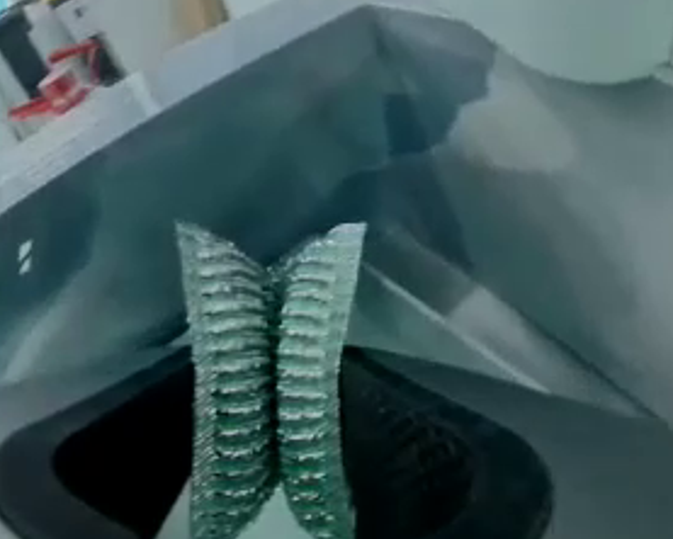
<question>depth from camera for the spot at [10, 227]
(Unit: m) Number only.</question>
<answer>0.084</answer>
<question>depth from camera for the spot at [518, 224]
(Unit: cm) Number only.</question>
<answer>13.6</answer>
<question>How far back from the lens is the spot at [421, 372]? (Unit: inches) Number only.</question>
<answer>3.5</answer>
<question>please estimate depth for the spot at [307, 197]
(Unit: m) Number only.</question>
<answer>0.157</answer>
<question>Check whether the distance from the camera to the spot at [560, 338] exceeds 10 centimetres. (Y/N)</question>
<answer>Y.</answer>
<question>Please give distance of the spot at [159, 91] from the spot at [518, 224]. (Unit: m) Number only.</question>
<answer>0.140</answer>
